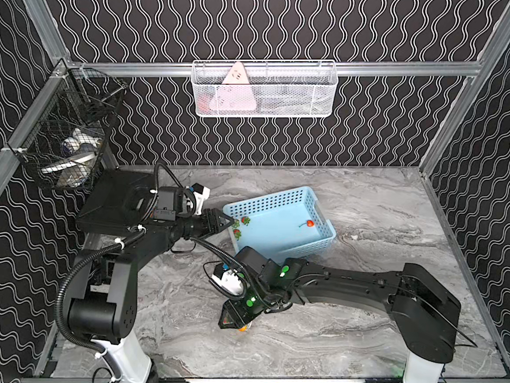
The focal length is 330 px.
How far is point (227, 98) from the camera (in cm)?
88.7
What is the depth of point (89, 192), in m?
1.09
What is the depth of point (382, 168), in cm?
124.1
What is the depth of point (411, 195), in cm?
115.1
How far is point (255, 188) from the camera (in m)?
1.16
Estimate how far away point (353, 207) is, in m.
1.11
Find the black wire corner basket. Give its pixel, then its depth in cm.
(72, 120), 102.5 cm
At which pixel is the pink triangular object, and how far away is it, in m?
(235, 93), 0.874 m
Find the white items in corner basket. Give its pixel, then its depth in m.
(80, 149), 0.884 m
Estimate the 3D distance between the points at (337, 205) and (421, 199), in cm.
29.9
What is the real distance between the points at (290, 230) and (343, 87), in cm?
48.3
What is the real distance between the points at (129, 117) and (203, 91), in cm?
37.0
